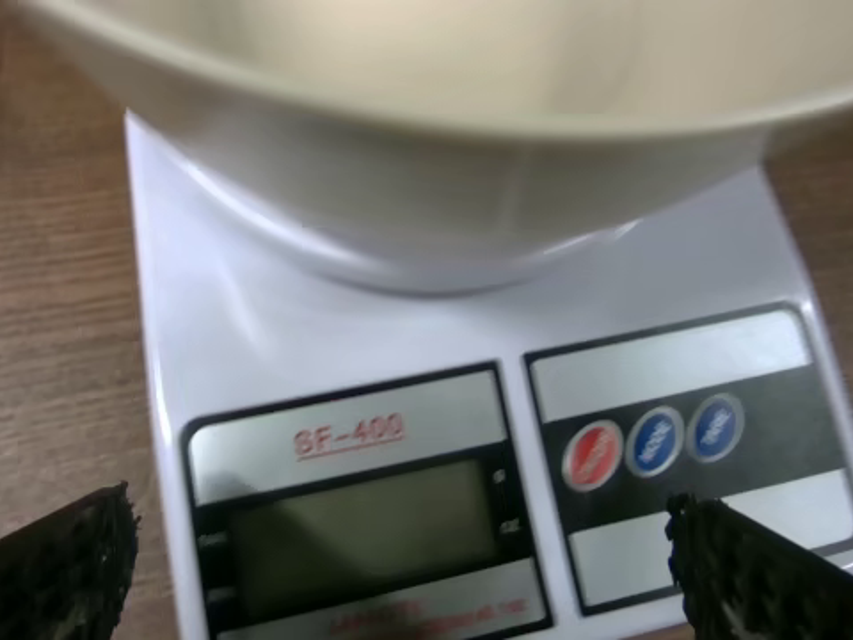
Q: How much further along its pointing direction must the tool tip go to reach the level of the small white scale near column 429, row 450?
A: Estimated 1.0 inches.
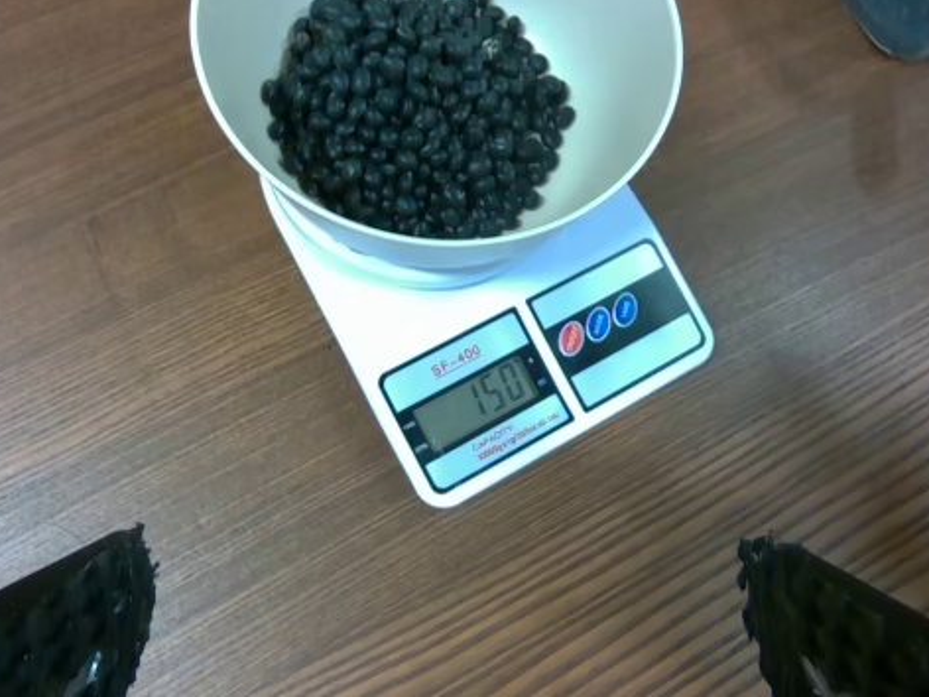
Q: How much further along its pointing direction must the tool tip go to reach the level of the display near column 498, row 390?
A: Estimated 6.5 inches.
